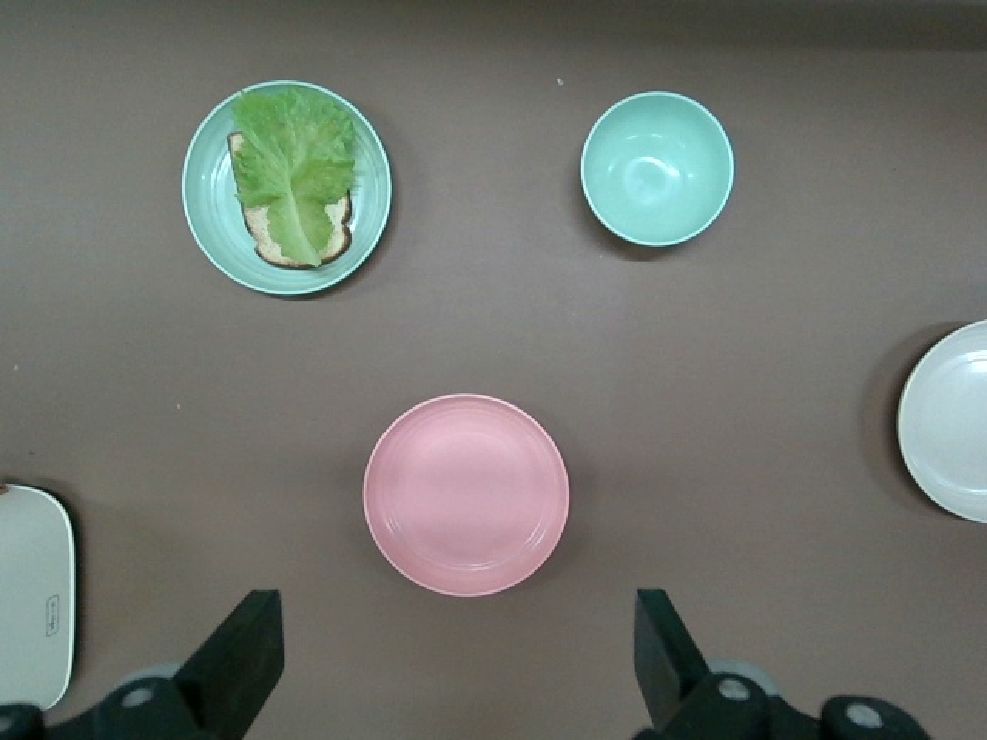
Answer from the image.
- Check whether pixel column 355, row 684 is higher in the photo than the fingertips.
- no
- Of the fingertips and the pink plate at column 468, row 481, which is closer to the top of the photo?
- the pink plate at column 468, row 481
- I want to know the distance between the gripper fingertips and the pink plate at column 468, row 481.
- around 43.2cm
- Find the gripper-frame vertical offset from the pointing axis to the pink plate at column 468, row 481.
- 7.9cm down
